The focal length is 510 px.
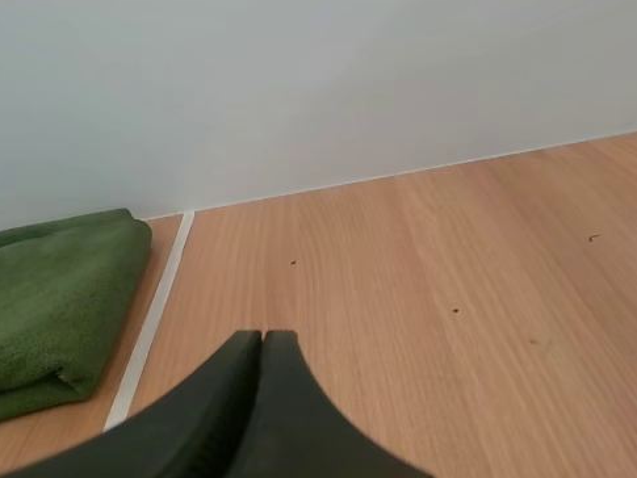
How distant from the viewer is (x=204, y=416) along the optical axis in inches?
3.05

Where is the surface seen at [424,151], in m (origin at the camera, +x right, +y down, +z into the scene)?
(0.099, -0.082, 0.474)

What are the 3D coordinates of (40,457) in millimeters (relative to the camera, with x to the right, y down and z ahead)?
(-156, 122, 287)

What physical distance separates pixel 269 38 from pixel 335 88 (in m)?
0.07

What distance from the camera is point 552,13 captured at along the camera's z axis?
40.9 cm

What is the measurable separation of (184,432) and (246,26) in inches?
15.52

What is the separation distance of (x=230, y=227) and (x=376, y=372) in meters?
0.22

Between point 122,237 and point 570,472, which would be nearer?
point 570,472

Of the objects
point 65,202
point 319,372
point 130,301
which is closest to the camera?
point 319,372

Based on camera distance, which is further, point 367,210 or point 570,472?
point 367,210

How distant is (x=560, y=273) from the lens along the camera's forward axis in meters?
0.33

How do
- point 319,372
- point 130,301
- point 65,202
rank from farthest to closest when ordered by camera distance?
point 65,202
point 130,301
point 319,372

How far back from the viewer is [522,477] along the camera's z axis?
22.5cm

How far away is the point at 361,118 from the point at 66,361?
0.992ft

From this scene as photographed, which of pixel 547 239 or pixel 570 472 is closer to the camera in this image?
pixel 570 472

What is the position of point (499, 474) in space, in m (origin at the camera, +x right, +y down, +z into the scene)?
(0.080, 0.104, 0.228)

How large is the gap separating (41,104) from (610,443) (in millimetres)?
476

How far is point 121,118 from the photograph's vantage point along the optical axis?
449mm

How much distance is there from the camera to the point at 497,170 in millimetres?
455

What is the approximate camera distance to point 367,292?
0.35 metres

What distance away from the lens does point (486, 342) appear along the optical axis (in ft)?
0.96

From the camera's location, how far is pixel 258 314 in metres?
0.35

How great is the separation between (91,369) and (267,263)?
146 mm
